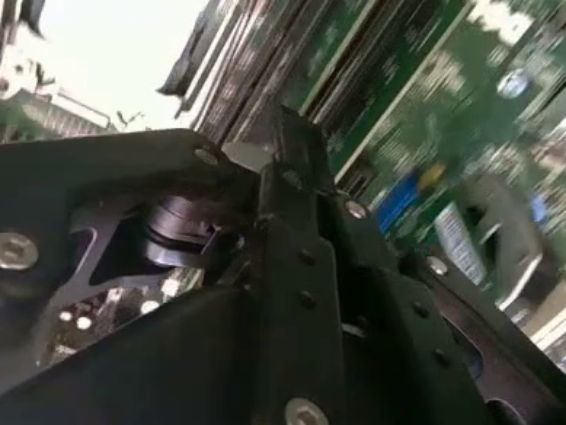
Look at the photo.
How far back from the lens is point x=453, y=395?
8.3 centimeters
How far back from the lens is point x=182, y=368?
7.4 centimeters
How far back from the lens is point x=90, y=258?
9.9 centimeters
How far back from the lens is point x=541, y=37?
18.0 centimeters
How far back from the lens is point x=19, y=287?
6.9 centimeters
